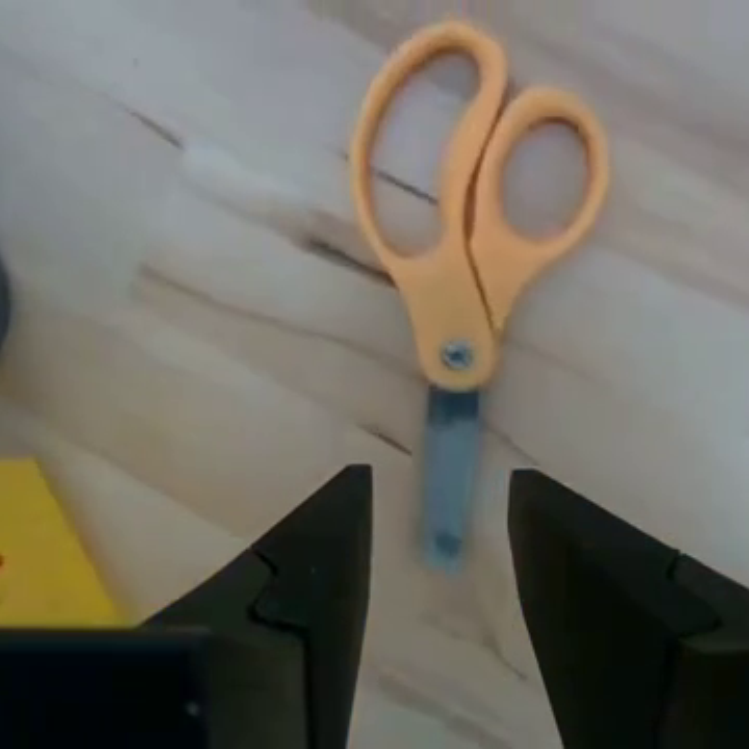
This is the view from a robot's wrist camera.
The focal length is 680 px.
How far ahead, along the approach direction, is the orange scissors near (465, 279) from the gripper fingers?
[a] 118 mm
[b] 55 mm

[b] 55 mm

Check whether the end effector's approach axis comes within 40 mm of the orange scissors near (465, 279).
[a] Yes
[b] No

[a] Yes

